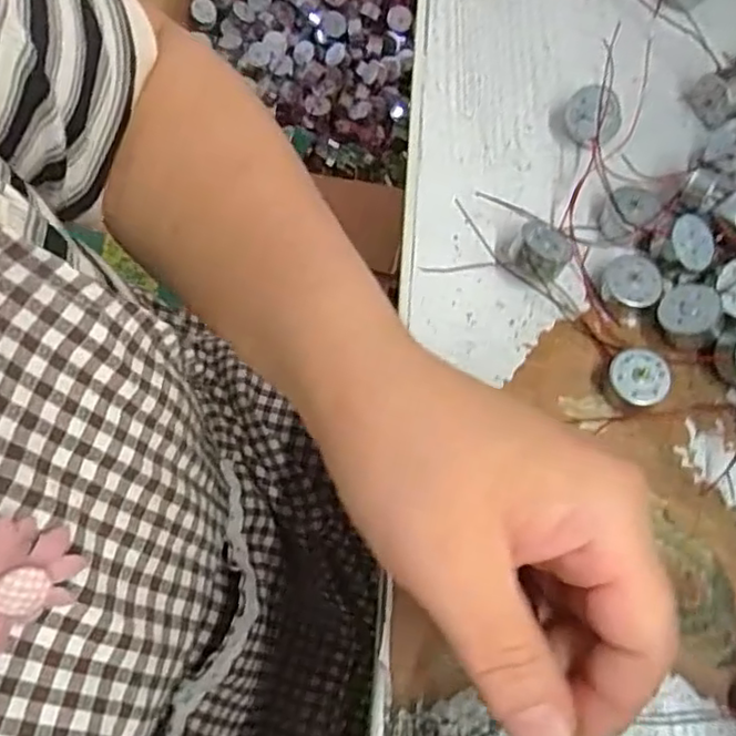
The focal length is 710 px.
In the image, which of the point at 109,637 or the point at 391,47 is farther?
the point at 391,47

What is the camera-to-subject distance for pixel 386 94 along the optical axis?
2.301 ft

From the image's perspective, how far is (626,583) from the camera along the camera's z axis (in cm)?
16.5

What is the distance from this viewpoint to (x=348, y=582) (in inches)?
17.05

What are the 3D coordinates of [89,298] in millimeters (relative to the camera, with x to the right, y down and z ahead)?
(-81, -20, 208)

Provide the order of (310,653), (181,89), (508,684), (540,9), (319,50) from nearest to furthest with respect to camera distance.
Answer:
(508,684) < (181,89) < (540,9) < (310,653) < (319,50)

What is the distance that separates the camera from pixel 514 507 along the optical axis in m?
0.17

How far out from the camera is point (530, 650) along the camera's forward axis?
0.558 feet

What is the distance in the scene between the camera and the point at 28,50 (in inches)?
8.66

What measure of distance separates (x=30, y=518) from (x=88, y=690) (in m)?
0.06

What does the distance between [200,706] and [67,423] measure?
205 mm

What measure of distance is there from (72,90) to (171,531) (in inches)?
6.03

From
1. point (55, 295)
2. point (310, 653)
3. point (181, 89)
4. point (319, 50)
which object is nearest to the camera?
point (55, 295)

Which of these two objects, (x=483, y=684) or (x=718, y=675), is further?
(x=718, y=675)

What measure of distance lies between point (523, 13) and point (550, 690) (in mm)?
325

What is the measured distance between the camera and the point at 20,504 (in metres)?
0.19

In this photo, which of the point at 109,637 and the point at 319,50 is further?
the point at 319,50

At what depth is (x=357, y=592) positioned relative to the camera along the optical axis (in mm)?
435

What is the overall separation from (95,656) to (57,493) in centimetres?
5.5

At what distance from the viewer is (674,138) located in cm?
33.3

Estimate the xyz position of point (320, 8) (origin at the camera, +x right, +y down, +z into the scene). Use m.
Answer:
(-0.046, -0.357, 0.713)

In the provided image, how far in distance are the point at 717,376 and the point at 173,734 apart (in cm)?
29.4

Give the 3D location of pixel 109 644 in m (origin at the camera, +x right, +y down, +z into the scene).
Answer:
(-0.081, 0.086, 0.220)
